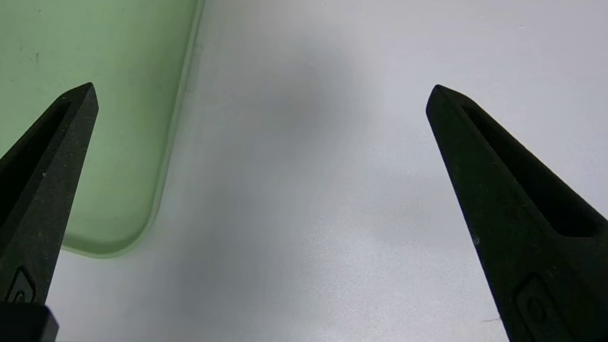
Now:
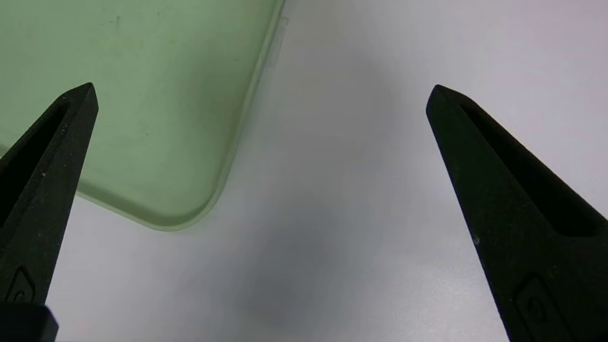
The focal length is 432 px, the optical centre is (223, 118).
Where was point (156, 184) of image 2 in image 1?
[93, 213]
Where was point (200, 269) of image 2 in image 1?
[145, 290]
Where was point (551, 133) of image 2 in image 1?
hidden
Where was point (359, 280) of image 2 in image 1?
[292, 276]
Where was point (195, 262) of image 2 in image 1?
[139, 283]
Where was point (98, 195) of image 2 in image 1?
hidden
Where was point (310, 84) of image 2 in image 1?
[231, 102]
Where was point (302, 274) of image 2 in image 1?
[241, 279]
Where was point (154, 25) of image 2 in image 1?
[74, 57]
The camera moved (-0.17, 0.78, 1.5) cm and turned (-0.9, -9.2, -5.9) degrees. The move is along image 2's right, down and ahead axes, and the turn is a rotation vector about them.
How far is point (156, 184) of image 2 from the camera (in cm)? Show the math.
Same point in image 1: (93, 213)
Lens distortion: small
Corrected for the turn = (93, 213) rotated by (0.9, 9.2, 5.9) degrees = (158, 193)
Disparity in y = 193 − 184 = 9 px, too small to triangulate
Estimated depth ≈ 26.6 cm
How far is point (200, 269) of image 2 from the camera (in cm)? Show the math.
Same point in image 1: (145, 290)
Lens distortion: small
Corrected for the turn = (145, 290) rotated by (0.9, 9.2, 5.9) degrees = (199, 274)
Disparity in y = 274 − 269 = 5 px, too small to triangulate
Estimated depth ≈ 25.1 cm
